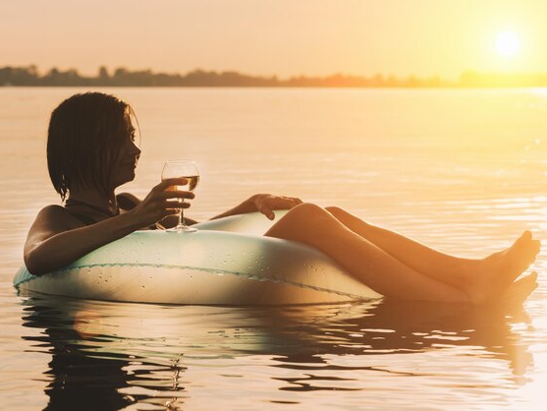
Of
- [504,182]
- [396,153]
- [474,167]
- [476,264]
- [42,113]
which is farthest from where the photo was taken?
[42,113]

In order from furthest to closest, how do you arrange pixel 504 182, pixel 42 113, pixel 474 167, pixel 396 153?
pixel 42 113 > pixel 396 153 > pixel 474 167 > pixel 504 182

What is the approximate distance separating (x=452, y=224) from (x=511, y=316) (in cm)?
505

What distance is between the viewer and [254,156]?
90.9ft

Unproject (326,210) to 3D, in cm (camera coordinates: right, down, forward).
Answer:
(33, 3, 797)

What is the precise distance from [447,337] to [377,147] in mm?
25662

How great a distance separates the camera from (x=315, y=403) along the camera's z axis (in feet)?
18.1

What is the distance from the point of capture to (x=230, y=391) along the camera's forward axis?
226 inches

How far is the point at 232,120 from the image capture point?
6208 centimetres

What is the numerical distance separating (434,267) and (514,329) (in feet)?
2.34

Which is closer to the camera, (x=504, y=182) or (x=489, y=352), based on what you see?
(x=489, y=352)

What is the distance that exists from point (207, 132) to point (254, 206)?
3533 cm

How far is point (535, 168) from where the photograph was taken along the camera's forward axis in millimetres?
24095

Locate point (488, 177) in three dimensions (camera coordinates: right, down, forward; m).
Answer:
(3.46, -0.45, 20.84)

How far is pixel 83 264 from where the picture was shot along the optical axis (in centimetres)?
803

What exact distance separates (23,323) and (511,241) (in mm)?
5321

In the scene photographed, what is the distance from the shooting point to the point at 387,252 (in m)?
7.92

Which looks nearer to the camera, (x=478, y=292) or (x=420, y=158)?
(x=478, y=292)

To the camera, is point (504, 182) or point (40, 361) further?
point (504, 182)

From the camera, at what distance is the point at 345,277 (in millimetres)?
8019

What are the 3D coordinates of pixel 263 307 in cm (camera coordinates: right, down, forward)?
(-6, 63, 795)

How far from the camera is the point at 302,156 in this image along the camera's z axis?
27.8 metres

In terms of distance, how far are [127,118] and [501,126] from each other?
51.5 metres
